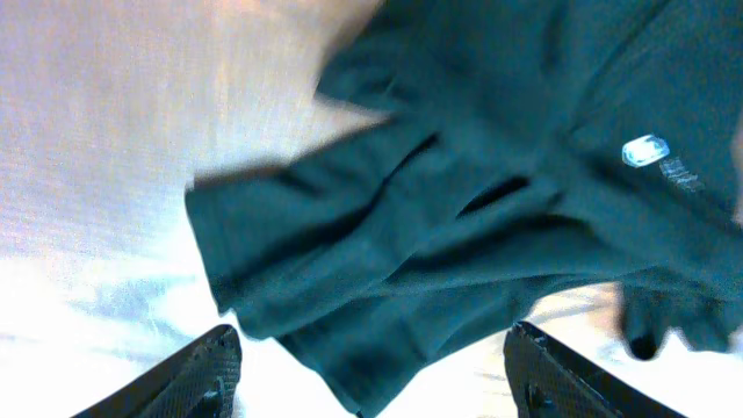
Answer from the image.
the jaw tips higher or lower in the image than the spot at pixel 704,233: Lower.
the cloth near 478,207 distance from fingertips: 0.203 m.
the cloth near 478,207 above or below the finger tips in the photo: Above.
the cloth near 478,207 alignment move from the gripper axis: Right 0.077 m and down 0.049 m.
